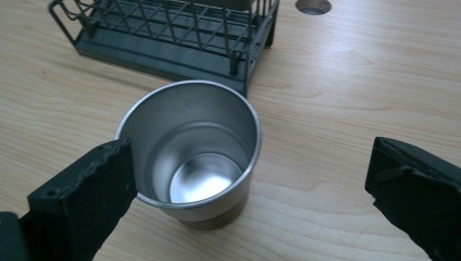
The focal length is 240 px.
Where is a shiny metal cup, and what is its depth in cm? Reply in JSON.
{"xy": [190, 126], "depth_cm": 17.5}
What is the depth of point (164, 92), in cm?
14.7
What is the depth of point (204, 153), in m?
0.204
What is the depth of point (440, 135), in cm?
21.0
